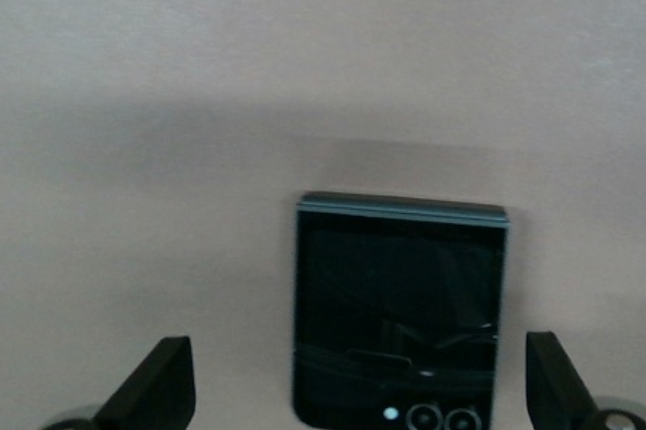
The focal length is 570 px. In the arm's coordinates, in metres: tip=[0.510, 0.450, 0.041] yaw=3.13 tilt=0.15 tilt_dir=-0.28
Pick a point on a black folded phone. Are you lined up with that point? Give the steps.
Black folded phone: pixel (397, 303)
Where the gripper would land: (377, 307)
Offset right in the picture ≈ 0.007 m
Offset up in the picture ≈ 0.001 m
Picture right, in the arm's axes = (cos(yaw), sin(yaw)) = (cos(3.13), sin(3.13)) = (-1.000, 0.012)
Picture up, in the arm's axes = (-sin(yaw), cos(yaw)) = (-0.012, -1.000)
Move = offset right * picture right + offset up * picture up = 0.007 * (-1.000, 0.012) + 0.001 * (-0.012, -1.000) = (-0.007, -0.001) m
New position = tip + move = (0.510, 0.450) + (-0.007, -0.001) = (0.503, 0.449) m
Distance to move = sqrt((-0.007)^2 + (-0.001)^2) = 0.007 m
Lined up (within 0.02 m)? 0.007 < 0.02, so yes
